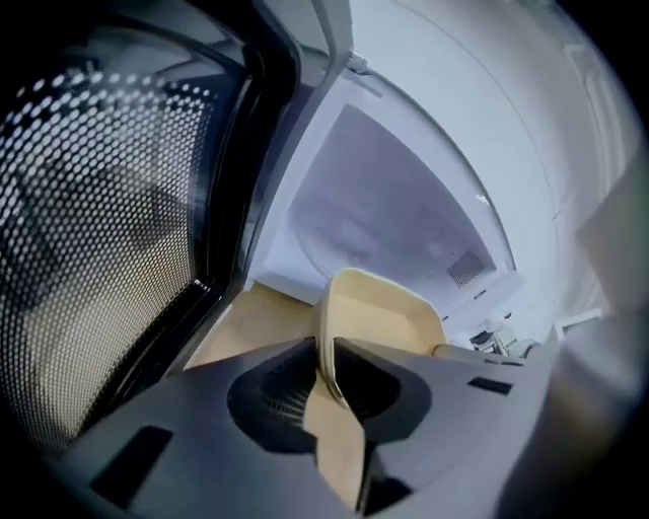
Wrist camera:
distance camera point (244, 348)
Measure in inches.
6
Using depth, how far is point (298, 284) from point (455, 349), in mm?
219
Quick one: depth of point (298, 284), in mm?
210
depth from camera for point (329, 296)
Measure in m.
0.12
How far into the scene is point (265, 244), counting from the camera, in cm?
16
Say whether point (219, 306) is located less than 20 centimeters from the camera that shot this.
yes
